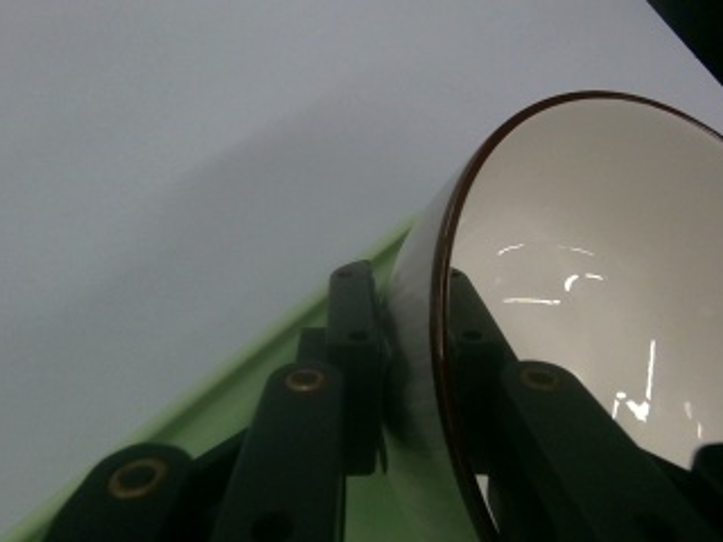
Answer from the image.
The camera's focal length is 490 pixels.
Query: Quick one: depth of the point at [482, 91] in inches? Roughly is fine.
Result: 8 inches
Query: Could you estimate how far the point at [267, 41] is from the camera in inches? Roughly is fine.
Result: 6 inches
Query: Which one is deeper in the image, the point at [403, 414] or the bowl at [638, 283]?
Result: The bowl at [638, 283]
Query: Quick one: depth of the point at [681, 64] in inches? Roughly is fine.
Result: 11 inches
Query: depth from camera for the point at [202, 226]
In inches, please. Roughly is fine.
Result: 5 inches
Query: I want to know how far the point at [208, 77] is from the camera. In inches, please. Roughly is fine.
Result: 6 inches
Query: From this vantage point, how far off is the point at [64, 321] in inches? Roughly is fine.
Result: 4 inches
